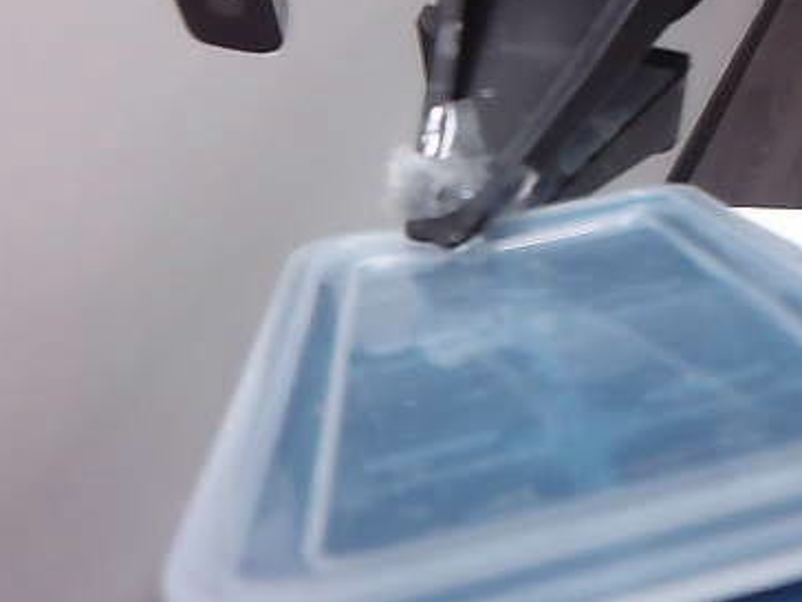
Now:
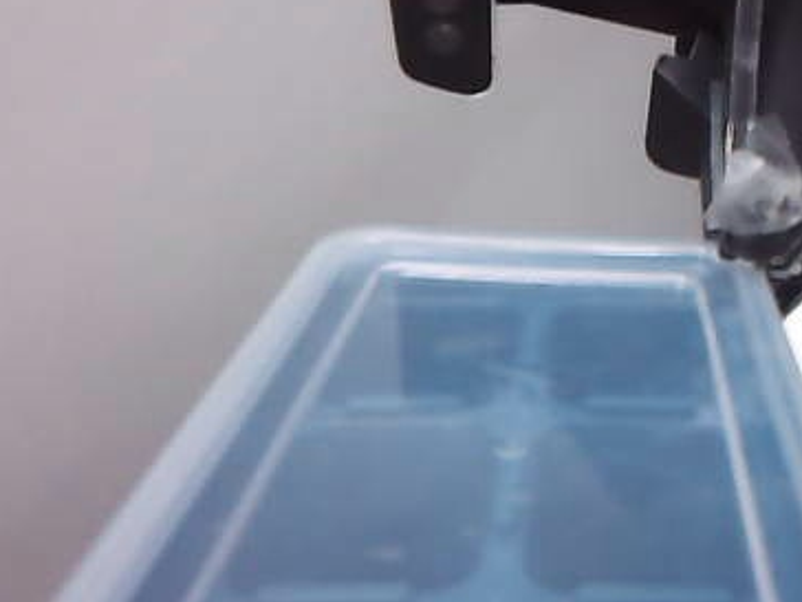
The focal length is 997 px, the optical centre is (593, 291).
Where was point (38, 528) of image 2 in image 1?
out of view
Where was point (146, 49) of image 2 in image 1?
[31, 11]
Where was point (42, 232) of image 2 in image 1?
out of view
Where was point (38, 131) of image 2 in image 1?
out of view
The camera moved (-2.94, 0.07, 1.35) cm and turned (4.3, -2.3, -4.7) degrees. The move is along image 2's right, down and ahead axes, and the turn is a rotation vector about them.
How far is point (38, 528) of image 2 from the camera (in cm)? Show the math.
Same point in image 1: out of view, so can't triangulate
Depth ~ 70.6 cm
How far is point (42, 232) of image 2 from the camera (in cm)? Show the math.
Same point in image 1: out of view, so can't triangulate
Depth ~ 68.6 cm
